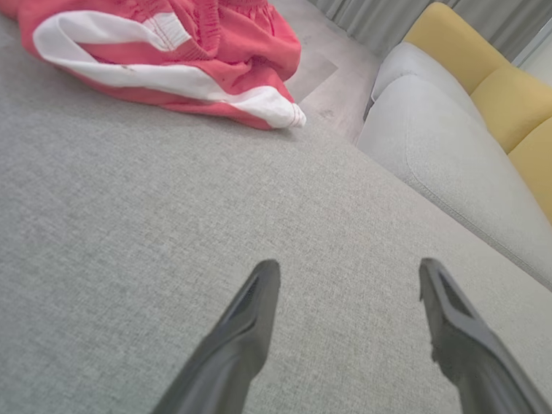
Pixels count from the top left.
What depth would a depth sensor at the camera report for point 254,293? 90 mm.
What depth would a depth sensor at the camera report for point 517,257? 590 mm.
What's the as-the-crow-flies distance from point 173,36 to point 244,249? 149 mm.
